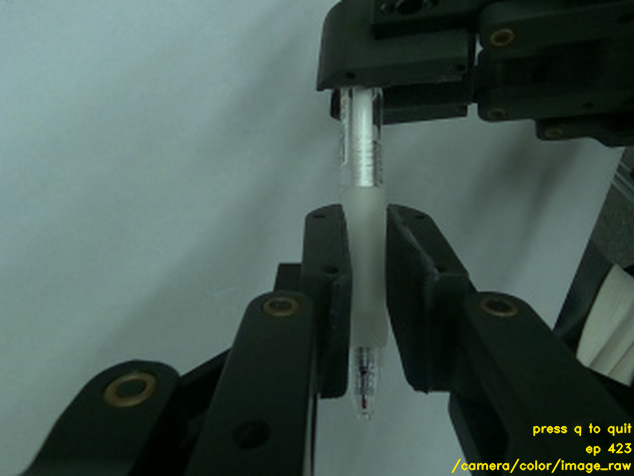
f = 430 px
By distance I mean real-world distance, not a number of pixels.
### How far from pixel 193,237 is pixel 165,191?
18 mm

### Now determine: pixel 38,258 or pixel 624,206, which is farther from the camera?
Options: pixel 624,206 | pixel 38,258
pixel 624,206

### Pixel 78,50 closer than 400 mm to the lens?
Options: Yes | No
Yes

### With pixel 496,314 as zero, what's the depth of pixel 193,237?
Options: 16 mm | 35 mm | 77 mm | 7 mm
77 mm

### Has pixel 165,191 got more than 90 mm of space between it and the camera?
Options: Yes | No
Yes

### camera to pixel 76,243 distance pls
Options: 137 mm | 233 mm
137 mm

